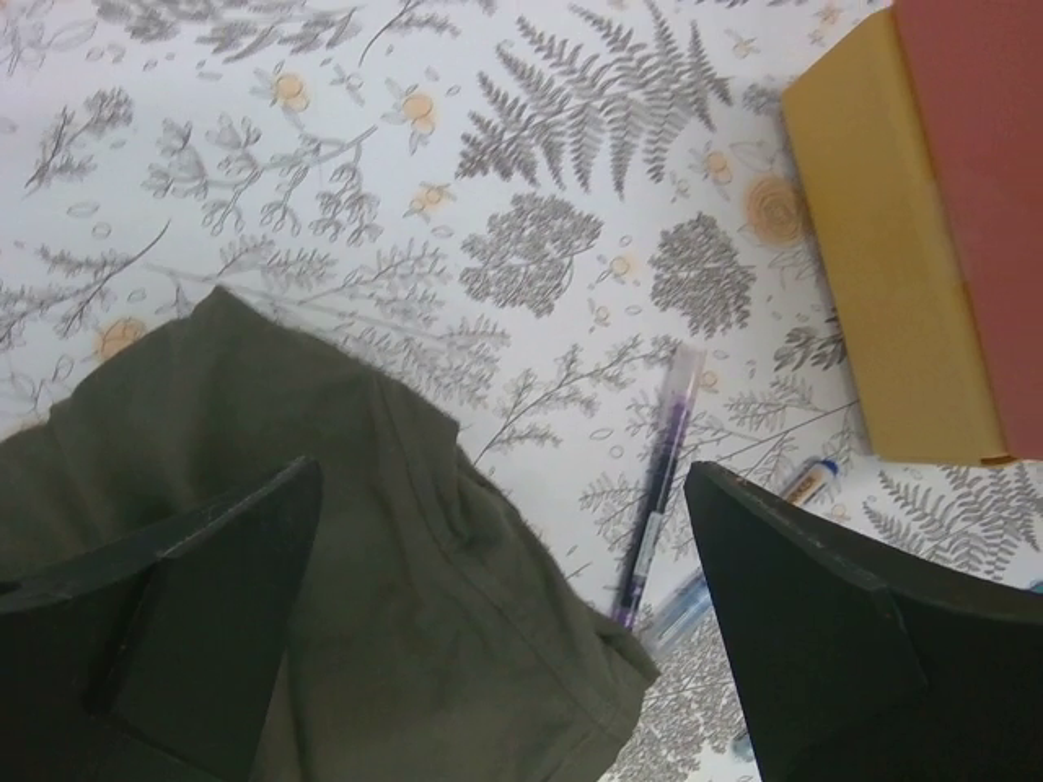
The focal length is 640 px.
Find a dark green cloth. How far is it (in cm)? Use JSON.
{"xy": [447, 660], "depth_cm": 25.0}
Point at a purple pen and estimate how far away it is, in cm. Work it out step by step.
Pixel: (682, 382)
Endpoints: (626, 625), (690, 348)
Size in the image = sqrt((690 - 626)^2 + (625 - 348)^2) = 284 px
Actual size: about 13.6 cm
Depth = focal length * actual size / size in the image = 640 * 13.6 / 284 = 30.6 cm
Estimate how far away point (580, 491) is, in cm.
30.1
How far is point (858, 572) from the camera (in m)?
0.082
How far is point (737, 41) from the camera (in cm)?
34.1
